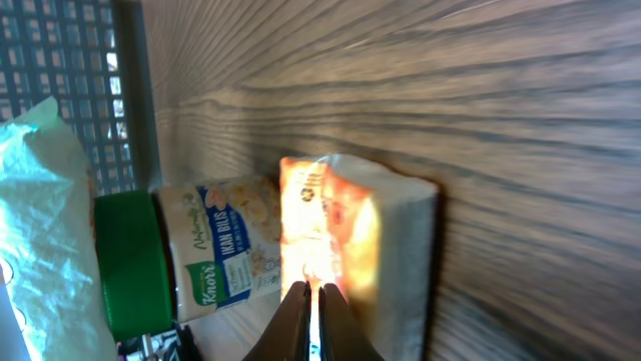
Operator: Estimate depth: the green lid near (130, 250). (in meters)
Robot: 0.126
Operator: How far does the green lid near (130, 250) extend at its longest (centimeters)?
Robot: 5.9
